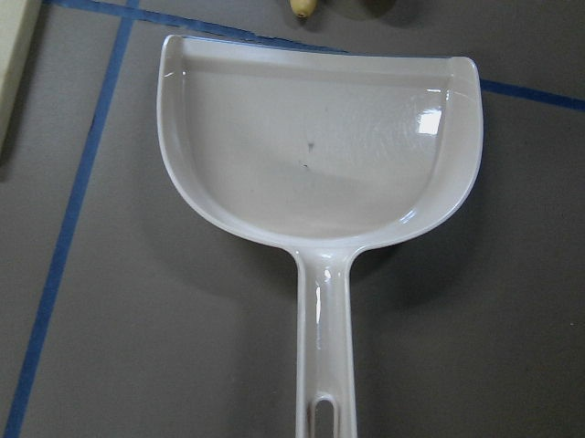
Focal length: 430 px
camera to the spot at x=393, y=376 distance pls
Measure in inches. No need to be exact. Write numbers in words. ten inches
camera to the spot at x=376, y=59 distance pls
Measure in inches. No need to be exact. Write numbers in words. eleven inches
camera to the spot at x=398, y=159 distance pls
Measure in inches. No need to be exact. Write numbers in words. eleven inches
camera to the spot at x=47, y=421 distance pls
Measure in inches. No need to be exact. Write numbers in words. ten inches
